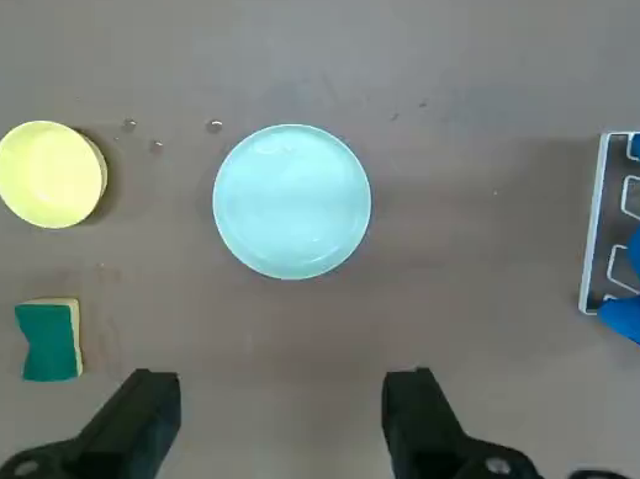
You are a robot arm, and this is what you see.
Measured in 3D, the distance from point 221,347 to the small metal rack near 607,225 is 50.5 centimetres.
Looking through the camera, point 197,450 is about 65.8 centimetres away.
Of point 576,468 and point 475,221, the more distant from the viewpoint is point 576,468.
The distance from the camera to the small metal rack near 607,225 comes out to 58.1 centimetres.
From point 467,305 to point 459,326 it is 3.0 centimetres.
The depth of point 157,249 is 58.7 centimetres.
The distance from the camera to point 459,326 comes out to 61.7 centimetres.
